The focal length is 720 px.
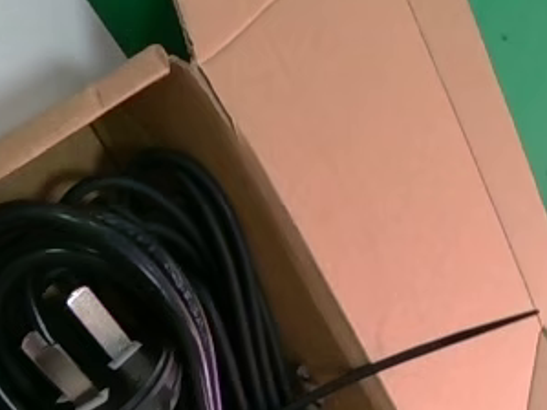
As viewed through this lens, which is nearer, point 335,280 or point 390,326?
point 335,280

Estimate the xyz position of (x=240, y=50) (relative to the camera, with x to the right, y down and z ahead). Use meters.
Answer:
(-0.009, -0.043, 0.212)

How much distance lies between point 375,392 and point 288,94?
99 millimetres

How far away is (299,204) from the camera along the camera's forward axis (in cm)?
21.5

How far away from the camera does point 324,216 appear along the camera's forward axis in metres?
0.226

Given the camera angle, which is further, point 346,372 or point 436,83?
point 436,83

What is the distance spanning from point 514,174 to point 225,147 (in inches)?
9.42

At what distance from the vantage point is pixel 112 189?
204mm

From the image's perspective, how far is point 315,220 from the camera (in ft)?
0.721

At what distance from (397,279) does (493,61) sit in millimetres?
186

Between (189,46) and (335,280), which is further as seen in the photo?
(335,280)

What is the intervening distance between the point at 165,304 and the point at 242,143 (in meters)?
0.053

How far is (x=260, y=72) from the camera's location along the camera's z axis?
21.8 cm

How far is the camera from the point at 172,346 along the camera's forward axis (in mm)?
172

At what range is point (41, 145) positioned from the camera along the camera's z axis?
0.527ft

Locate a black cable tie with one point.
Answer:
(396,359)

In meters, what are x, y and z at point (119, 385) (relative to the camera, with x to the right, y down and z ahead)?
(-0.036, 0.042, 0.165)

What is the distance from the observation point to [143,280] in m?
0.171
